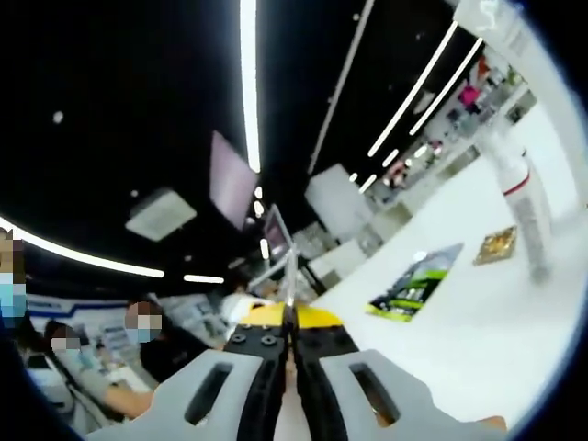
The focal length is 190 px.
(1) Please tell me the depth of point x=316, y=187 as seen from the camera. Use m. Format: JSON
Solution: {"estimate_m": 4.735}
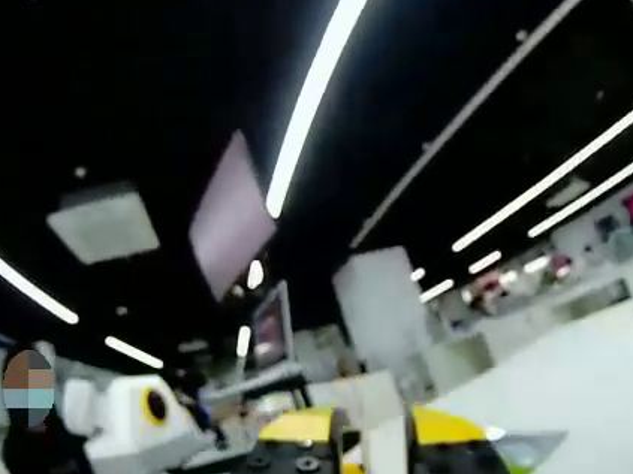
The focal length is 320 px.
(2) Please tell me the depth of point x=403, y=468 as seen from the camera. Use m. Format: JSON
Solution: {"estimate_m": 0.302}
